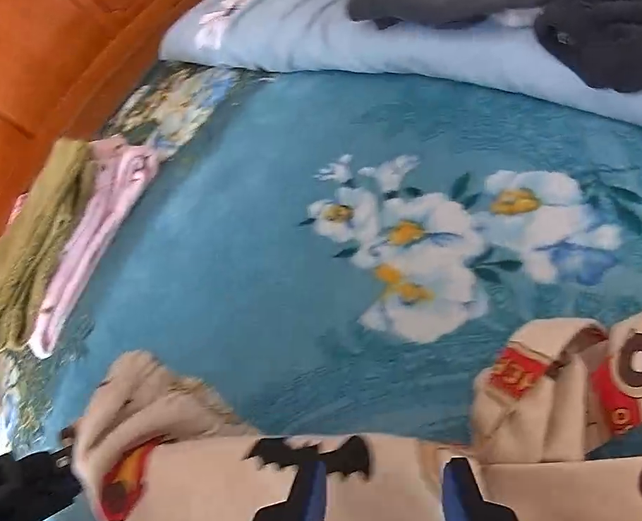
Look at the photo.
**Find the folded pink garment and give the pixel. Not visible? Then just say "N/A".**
<90, 242>

